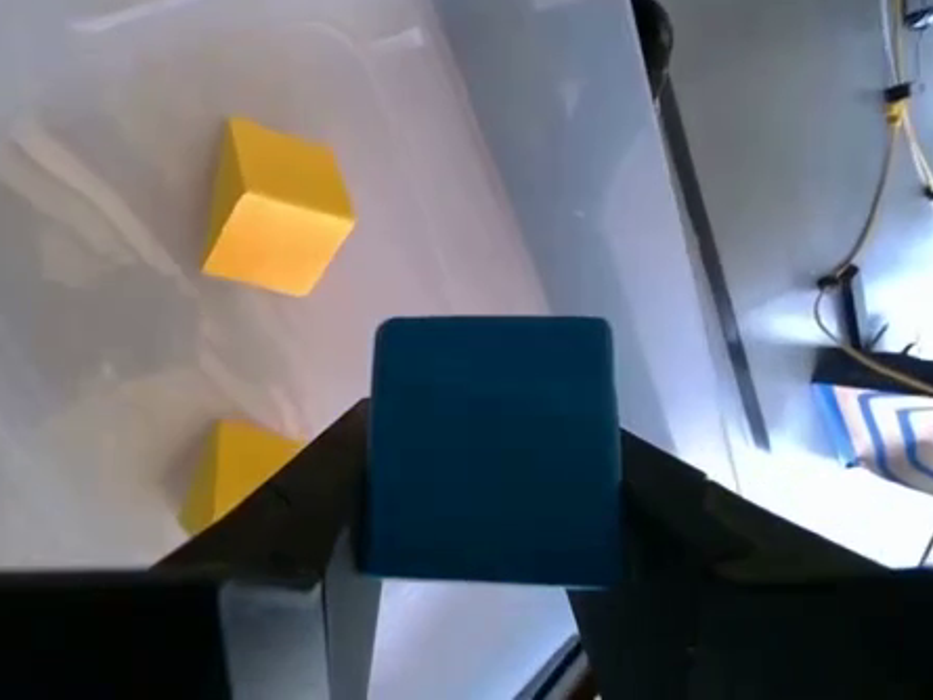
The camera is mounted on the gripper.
Operator: Which side of the frame, left or right, holds the yellow block seen at column 281, row 216?
Robot: left
Operator: Cropping slivers off the image's upper edge, which object is lost sooner, the blue block seen at column 491, row 508 or the yellow block seen at column 281, row 216?
Robot: the yellow block
Operator: To push the blue block seen at column 491, row 508 toward the yellow block seen at column 281, row 216, which side of the blue block seen at column 491, row 508 does my hand go on, right or left, from the camera's view?
Robot: right
